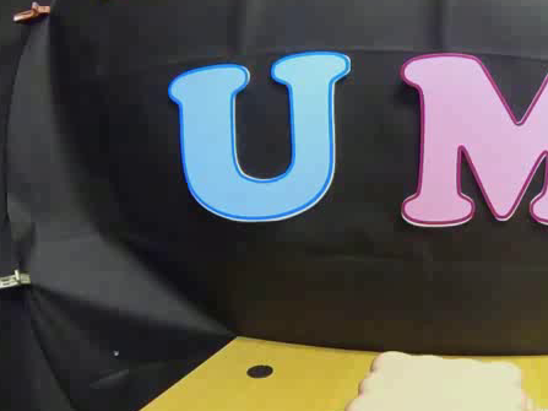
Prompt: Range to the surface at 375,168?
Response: Approximately 61.0 cm.

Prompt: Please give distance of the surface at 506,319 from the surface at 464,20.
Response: Approximately 59.7 cm.

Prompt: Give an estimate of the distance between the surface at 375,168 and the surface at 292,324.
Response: Approximately 37.6 cm.

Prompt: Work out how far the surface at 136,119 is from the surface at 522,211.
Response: Approximately 76.0 cm.

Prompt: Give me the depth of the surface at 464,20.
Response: Approximately 52.2 cm.

